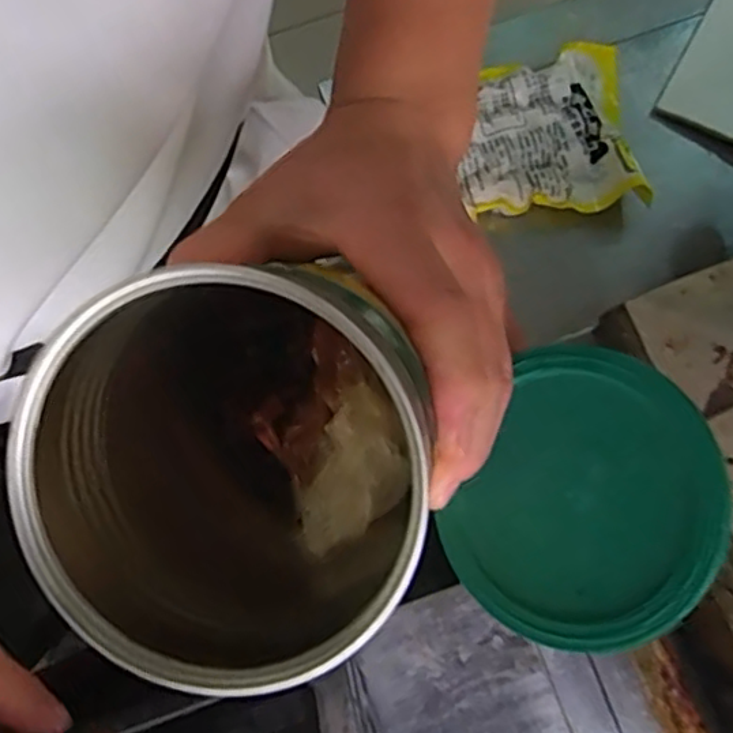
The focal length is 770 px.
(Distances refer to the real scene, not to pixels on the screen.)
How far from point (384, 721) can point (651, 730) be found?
17.0 cm

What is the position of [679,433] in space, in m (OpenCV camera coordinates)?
(0.097, 0.021, 0.240)

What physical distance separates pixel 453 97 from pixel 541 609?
194mm

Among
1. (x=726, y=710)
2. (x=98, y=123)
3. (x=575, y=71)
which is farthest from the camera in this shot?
(x=575, y=71)

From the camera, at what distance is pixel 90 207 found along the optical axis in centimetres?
26.4

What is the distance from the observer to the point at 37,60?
21.2 centimetres

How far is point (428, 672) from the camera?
49.2 cm

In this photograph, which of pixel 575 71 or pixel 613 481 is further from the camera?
pixel 575 71

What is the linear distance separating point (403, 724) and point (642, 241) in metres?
0.366

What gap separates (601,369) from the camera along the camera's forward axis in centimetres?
25.8

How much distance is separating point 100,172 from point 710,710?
48.6 centimetres

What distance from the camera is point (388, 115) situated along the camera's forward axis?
0.946 ft

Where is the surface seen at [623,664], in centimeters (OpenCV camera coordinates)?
(16.5, 19.1, 50.1)

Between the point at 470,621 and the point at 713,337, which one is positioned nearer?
the point at 713,337

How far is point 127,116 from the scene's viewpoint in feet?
0.805

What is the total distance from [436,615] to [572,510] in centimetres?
26.2

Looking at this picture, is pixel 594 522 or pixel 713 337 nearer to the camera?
pixel 594 522

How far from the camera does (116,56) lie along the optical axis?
22.7 centimetres

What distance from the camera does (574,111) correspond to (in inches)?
21.46

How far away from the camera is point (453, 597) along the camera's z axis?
50.1 centimetres

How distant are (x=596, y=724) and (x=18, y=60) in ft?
1.587

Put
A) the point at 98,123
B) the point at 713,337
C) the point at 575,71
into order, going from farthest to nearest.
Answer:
the point at 575,71 → the point at 713,337 → the point at 98,123

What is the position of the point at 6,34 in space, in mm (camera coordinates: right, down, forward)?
(-96, -88, 201)
